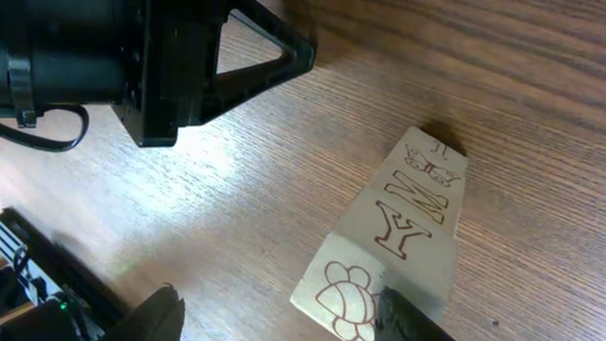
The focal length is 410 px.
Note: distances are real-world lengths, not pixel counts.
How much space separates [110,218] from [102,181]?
3.7 centimetres

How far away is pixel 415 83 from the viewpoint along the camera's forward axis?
0.201 meters

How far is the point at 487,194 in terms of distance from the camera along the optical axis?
19.8 cm

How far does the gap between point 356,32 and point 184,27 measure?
0.102 metres

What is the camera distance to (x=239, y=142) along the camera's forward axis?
0.272 meters

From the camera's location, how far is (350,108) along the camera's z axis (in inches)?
8.77

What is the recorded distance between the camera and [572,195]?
0.180 meters

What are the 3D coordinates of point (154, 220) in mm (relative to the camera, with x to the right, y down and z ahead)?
(-130, 44, 348)

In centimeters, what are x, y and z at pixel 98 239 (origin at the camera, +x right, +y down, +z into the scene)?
(-21.2, 7.2, 41.1)

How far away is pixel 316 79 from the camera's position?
9.01 inches

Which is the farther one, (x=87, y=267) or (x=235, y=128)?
(x=87, y=267)

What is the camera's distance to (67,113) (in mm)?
380

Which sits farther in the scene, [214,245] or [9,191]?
[9,191]

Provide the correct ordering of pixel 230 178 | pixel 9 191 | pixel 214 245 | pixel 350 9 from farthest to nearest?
pixel 9 191 > pixel 214 245 > pixel 230 178 > pixel 350 9

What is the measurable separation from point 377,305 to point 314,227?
0.155 meters

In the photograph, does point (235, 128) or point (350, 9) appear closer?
point (350, 9)

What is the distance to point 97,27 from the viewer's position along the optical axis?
0.141 meters

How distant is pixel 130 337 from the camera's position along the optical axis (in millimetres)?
67

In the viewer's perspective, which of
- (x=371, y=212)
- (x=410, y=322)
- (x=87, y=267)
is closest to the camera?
(x=410, y=322)

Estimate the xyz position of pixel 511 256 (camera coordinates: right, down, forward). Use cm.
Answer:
(9.8, 4.0, 20.0)

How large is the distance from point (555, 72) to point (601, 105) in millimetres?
21

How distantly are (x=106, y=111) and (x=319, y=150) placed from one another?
8.39 inches

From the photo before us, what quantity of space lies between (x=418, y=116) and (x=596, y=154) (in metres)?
0.073
